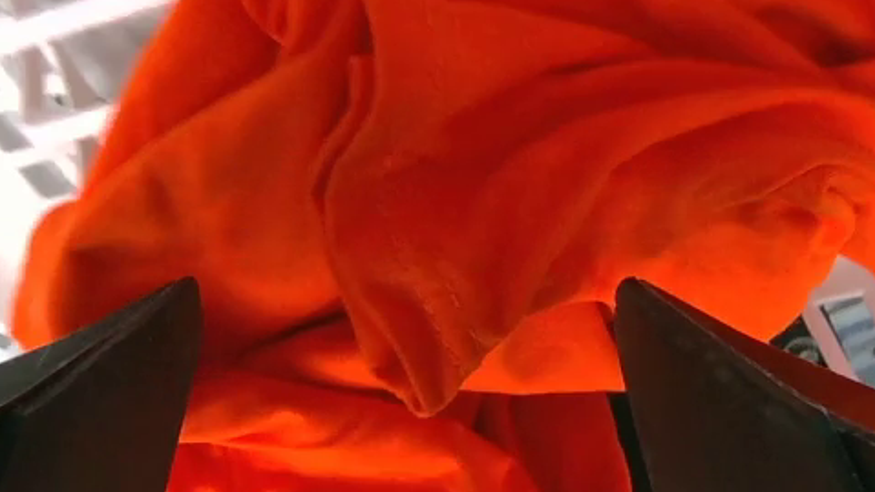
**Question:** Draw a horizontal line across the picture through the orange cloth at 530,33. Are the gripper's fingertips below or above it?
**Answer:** In the picture, the gripper's fingertips are below the orange cloth at 530,33.

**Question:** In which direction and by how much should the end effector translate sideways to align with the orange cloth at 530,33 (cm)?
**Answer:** Laterally, the orange cloth at 530,33 lies away from the gripper tips by 2.3 cm right.

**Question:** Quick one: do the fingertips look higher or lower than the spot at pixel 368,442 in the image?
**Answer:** The fingertips are higher in the image.

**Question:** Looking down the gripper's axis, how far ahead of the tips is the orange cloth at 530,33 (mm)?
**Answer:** The orange cloth at 530,33 lies ahead of the gripper tips, along the gripper axis, by 28 mm.

